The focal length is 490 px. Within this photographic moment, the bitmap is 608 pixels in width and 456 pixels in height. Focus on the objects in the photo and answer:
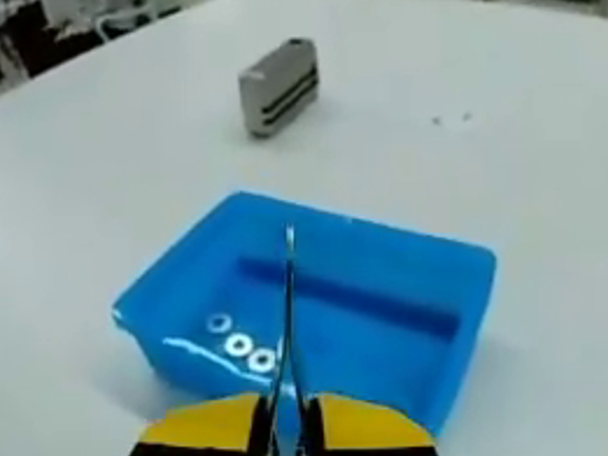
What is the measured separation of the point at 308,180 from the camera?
416 millimetres

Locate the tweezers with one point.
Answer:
(290, 308)

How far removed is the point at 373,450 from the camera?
8.5 cm

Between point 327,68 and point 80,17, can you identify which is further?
point 80,17

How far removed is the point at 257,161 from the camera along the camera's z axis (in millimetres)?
448

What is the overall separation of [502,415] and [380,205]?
196 mm

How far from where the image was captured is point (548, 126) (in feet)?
1.482

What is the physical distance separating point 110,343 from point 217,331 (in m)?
0.070

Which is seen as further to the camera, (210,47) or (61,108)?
(210,47)

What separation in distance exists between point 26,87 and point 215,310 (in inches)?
25.45

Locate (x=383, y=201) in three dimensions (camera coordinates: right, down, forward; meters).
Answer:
(0.062, -0.020, 0.384)

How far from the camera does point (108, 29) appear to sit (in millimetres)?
2012

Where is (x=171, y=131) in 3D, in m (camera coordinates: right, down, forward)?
(-0.145, -0.104, 0.517)

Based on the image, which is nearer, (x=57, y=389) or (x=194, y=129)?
(x=57, y=389)

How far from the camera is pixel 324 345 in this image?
0.277m

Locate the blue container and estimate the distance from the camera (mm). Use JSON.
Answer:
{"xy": [429, 287], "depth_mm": 276}

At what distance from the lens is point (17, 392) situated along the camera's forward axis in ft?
0.838

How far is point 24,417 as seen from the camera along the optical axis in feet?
0.790

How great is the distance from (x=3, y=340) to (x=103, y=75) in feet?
1.747
